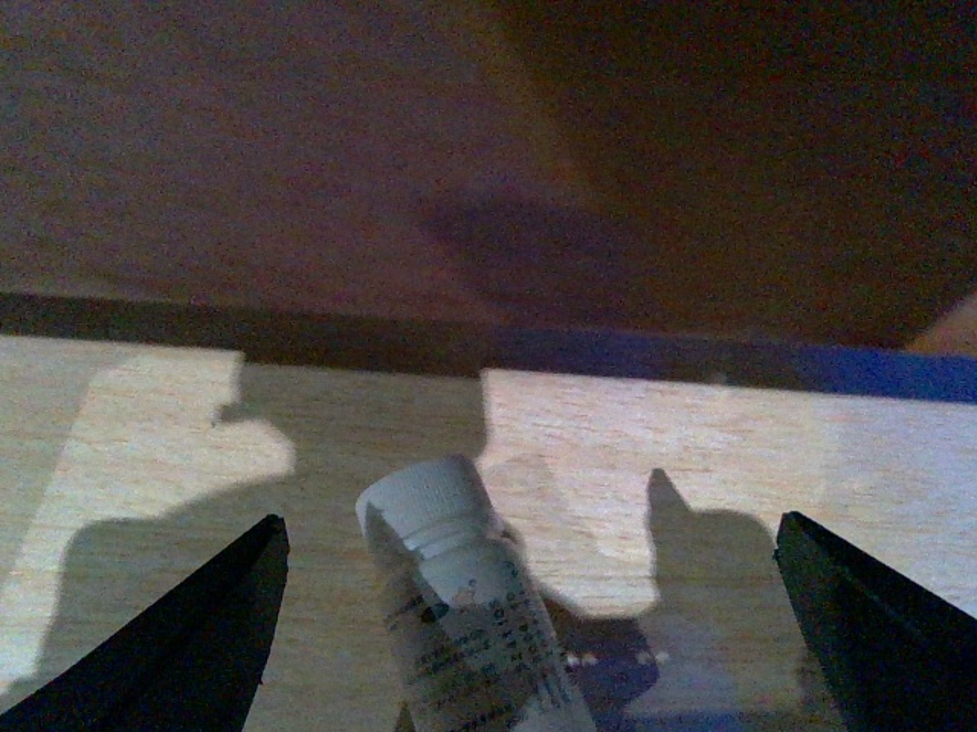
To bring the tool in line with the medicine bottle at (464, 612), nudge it left.
